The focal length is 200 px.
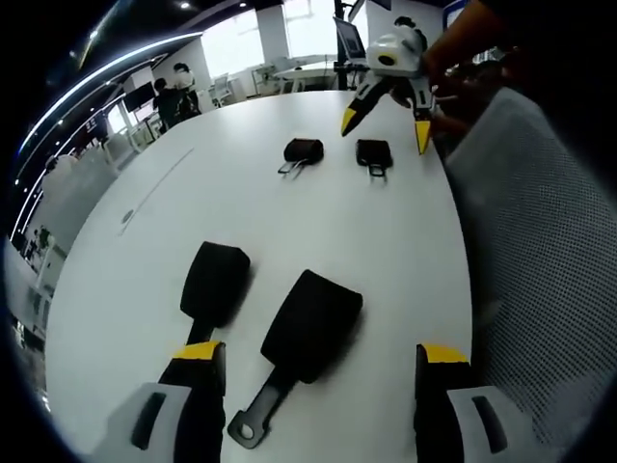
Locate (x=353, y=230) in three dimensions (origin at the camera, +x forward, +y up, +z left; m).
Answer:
(0.205, 0.015, -0.037)

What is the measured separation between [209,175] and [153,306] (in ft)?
0.75

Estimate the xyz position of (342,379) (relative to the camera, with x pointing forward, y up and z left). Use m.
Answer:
(0.129, -0.101, -0.019)

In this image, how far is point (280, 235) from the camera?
210 millimetres

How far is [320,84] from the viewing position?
81.92 inches

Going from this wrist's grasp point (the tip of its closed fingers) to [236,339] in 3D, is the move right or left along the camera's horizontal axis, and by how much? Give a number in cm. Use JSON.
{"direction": "left", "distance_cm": 7.3}

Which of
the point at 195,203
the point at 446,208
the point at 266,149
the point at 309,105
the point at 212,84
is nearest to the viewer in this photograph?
the point at 446,208

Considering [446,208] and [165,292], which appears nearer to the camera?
[165,292]

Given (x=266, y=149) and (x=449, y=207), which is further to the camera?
(x=266, y=149)

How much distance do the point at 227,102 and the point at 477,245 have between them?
496.3cm

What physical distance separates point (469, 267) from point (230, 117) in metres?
0.69

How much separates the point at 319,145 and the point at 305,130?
0.11 meters

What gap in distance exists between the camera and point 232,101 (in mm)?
3444

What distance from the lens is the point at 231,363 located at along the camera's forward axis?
141mm

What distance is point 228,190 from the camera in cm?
26.7

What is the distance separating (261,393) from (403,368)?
112 mm

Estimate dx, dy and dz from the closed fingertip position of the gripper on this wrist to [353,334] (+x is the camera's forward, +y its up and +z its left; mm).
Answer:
(34, -12, -25)

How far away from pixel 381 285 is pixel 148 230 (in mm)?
342

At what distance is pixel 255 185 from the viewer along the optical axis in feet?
0.86

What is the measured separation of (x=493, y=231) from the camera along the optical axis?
171mm

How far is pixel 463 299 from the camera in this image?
0.15 meters

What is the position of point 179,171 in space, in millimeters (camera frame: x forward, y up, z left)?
(336, 154, 287)

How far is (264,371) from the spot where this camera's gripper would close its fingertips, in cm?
6.5

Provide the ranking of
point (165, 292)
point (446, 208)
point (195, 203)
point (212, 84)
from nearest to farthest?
1. point (165, 292)
2. point (446, 208)
3. point (195, 203)
4. point (212, 84)

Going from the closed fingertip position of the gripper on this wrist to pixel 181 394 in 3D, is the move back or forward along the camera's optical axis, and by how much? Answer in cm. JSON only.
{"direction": "back", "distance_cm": 6.7}

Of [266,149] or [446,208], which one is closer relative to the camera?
[446,208]

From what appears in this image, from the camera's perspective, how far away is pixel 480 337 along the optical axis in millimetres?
131
